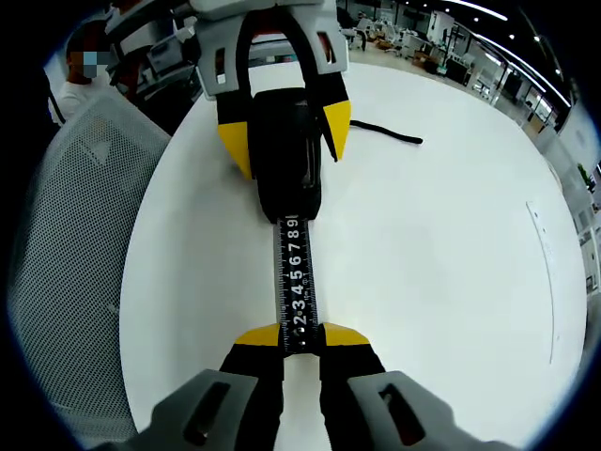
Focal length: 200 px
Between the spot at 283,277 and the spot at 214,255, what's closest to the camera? Comparing the spot at 283,277 and the spot at 214,255, the smaller distance from the camera belongs to the spot at 283,277.
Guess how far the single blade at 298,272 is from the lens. The camera is separated from the single blade at 298,272 by 5.1 in.
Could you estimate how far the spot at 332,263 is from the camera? The depth at the spot at 332,263 is 5.7 in.
